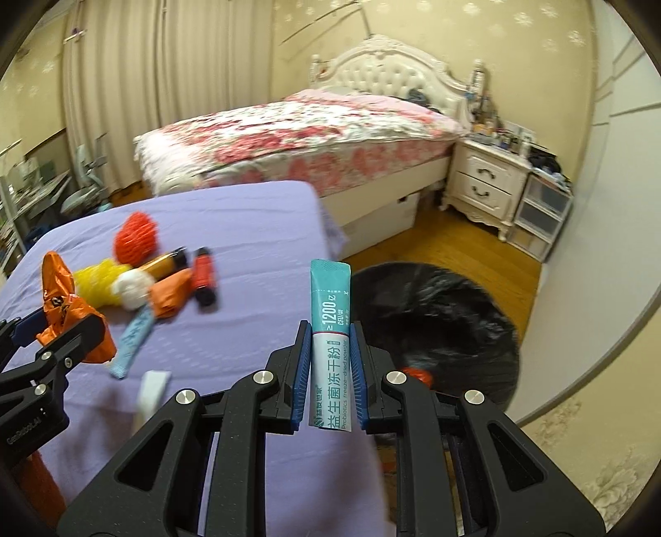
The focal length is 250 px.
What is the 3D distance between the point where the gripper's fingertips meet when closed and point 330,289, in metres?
0.025

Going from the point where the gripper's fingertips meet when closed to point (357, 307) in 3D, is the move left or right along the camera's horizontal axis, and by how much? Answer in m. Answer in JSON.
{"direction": "right", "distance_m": 0.037}

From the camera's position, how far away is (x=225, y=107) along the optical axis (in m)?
2.369

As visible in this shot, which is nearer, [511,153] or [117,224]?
[117,224]

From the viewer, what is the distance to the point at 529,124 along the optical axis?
47.94 inches

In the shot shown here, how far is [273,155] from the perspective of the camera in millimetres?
669

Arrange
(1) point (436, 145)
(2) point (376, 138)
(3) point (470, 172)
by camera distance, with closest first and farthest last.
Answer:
(2) point (376, 138) < (1) point (436, 145) < (3) point (470, 172)

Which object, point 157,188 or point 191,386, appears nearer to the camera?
point 191,386

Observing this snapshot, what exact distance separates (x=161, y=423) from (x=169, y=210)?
0.413 metres

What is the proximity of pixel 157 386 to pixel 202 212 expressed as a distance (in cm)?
27.7

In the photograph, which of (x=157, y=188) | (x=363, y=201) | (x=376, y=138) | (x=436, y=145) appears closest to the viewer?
(x=157, y=188)

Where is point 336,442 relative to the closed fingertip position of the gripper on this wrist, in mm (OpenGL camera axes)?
(2, -74, -4)

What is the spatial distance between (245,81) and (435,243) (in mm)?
2798

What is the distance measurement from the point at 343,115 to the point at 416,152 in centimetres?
42.0

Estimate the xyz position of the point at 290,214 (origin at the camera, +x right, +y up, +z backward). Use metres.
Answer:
(-0.056, 0.071, -0.341)

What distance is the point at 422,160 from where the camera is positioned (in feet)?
4.083

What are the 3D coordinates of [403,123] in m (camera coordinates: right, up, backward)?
(0.357, 0.715, -1.096)

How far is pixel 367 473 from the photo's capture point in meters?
0.118

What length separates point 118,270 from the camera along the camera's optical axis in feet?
0.653

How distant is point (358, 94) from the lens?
1.883 meters

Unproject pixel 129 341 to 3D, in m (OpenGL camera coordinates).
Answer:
(-0.179, -0.067, -0.167)

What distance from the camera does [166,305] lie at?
19.5cm

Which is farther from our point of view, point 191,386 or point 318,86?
point 318,86

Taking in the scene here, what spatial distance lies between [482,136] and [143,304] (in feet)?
6.385

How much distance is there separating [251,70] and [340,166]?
2643 mm

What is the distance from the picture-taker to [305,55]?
229.0cm

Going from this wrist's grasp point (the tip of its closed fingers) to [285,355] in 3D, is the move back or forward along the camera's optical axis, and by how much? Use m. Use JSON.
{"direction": "back", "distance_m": 0.037}
